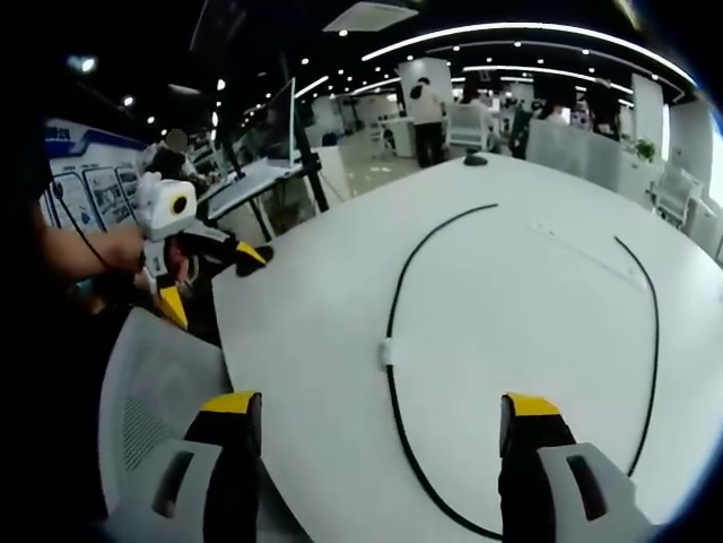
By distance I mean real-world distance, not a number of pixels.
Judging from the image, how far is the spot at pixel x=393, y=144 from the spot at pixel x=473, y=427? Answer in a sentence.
The estimated distance from the spot at pixel x=473, y=427 to the spot at pixel x=393, y=144 is 445.0 centimeters.

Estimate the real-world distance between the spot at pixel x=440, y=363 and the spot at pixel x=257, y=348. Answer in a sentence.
In the real scene, the spot at pixel x=440, y=363 and the spot at pixel x=257, y=348 are separated by 25.3 centimeters, point to point.

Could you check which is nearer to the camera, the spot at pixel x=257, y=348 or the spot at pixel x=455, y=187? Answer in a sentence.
Between the spot at pixel x=257, y=348 and the spot at pixel x=455, y=187, the one closer to the camera is the spot at pixel x=257, y=348.

